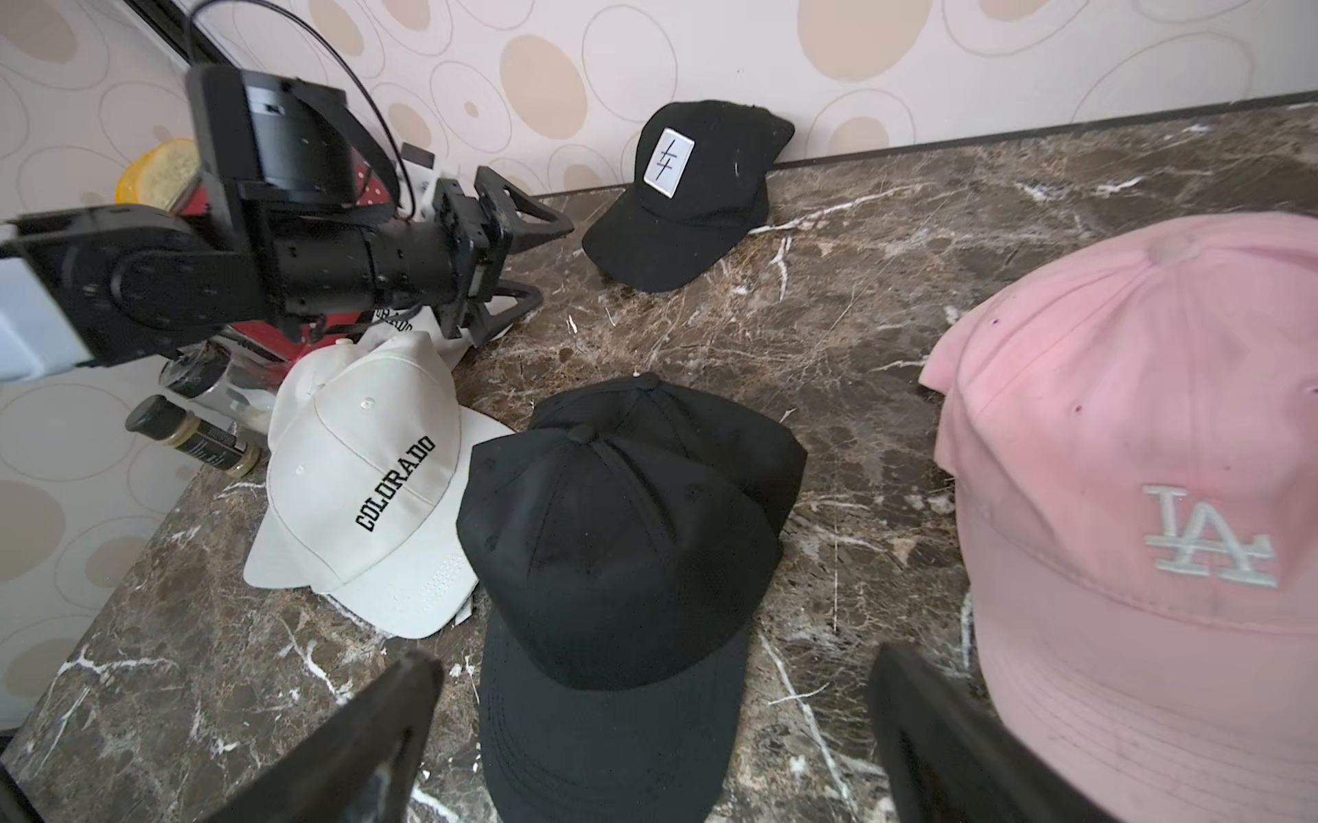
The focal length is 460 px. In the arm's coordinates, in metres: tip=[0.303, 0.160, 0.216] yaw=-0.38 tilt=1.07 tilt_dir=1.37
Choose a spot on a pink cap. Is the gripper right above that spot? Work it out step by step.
Pink cap: at (1128, 378)
Spot straight below the gripper: (777, 712)
Offset right in the picture ~ 0.178 m
Offset up in the picture ~ 0.114 m
Picture right, in the arm's axes = (cos(yaw), sin(yaw)) = (cos(-0.38), sin(-0.38)) = (0.929, -0.371)
Picture up, in the arm's axes = (-sin(yaw), cos(yaw)) = (0.371, 0.929)
Move = offset right * picture right + offset up * picture up = 0.178 * (0.929, -0.371) + 0.114 * (0.371, 0.929) = (0.208, 0.040) m
Goal = tip + move = (0.303, 0.160) + (0.208, 0.040) = (0.511, 0.200) m
Distance to move = sqrt(0.208**2 + 0.040**2) = 0.212 m
Lined up (within 0.02 m)? 0.212 >= 0.02, so no
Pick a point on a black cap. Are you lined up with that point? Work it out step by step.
Black cap: at (692, 201)
Spot straight below the gripper: (777, 712)
Offset right in the picture ~ -0.020 m
Offset up in the picture ~ 0.377 m
Picture right, in the arm's axes = (cos(yaw), sin(yaw)) = (cos(-0.38), sin(-0.38)) = (0.929, -0.371)
Picture up, in the arm's axes = (-sin(yaw), cos(yaw)) = (0.371, 0.929)
Move = offset right * picture right + offset up * picture up = -0.020 * (0.929, -0.371) + 0.377 * (0.371, 0.929) = (0.121, 0.358) m
Goal = tip + move = (0.303, 0.160) + (0.121, 0.358) = (0.424, 0.518) m
Distance to move = sqrt(0.121**2 + 0.358**2) = 0.378 m
Lined up (within 0.02 m)? 0.378 >= 0.02, so no
